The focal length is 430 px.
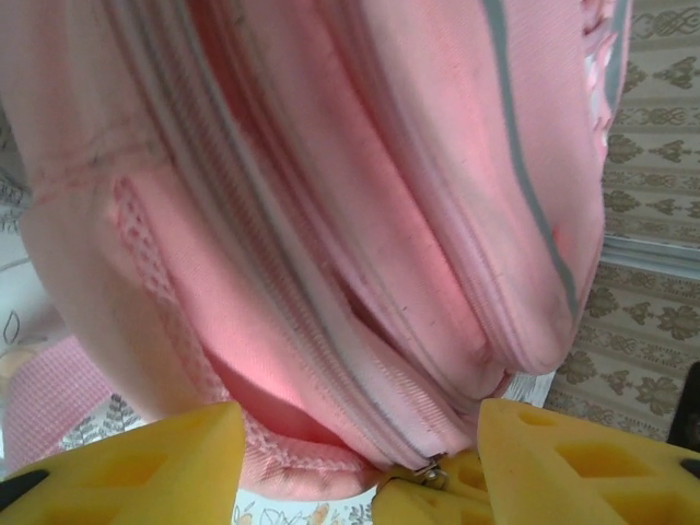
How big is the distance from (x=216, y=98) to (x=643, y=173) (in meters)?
0.764

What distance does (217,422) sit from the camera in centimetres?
8.0

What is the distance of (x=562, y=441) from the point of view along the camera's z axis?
7.1 centimetres

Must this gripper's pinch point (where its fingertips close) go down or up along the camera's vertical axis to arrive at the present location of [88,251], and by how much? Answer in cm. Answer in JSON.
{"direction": "up", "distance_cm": 3.7}

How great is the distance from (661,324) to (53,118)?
943mm

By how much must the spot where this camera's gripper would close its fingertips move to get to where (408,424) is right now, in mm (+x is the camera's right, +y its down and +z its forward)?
(14, 13, 32)

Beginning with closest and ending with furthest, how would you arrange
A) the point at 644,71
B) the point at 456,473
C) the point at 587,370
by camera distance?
the point at 456,473, the point at 644,71, the point at 587,370

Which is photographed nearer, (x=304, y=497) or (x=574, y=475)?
(x=574, y=475)

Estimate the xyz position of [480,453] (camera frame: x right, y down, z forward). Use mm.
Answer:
(28, 42, 93)

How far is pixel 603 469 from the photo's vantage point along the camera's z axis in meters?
0.071

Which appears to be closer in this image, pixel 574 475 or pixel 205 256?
pixel 574 475

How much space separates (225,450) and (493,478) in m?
0.054

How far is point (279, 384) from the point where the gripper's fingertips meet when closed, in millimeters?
33

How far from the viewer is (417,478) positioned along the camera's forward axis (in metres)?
0.138

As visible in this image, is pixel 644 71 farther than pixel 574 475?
Yes

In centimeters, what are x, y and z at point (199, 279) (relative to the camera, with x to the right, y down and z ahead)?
(-3.7, 0.4, 10.2)

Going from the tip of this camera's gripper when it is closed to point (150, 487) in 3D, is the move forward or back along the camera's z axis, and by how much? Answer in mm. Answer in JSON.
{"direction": "back", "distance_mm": 34}

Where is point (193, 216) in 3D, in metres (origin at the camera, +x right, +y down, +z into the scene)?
(-0.036, -0.011, 0.096)

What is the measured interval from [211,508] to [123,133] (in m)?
0.077

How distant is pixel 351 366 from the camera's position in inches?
4.54

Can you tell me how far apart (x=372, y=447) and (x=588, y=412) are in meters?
0.788

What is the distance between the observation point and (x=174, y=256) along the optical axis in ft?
0.323

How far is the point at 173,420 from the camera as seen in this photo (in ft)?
0.264

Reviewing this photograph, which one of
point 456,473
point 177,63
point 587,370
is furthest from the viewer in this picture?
point 587,370

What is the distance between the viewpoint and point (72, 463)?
66 millimetres

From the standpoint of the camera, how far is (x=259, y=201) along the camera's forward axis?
0.320 ft

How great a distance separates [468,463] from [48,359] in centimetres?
14.5
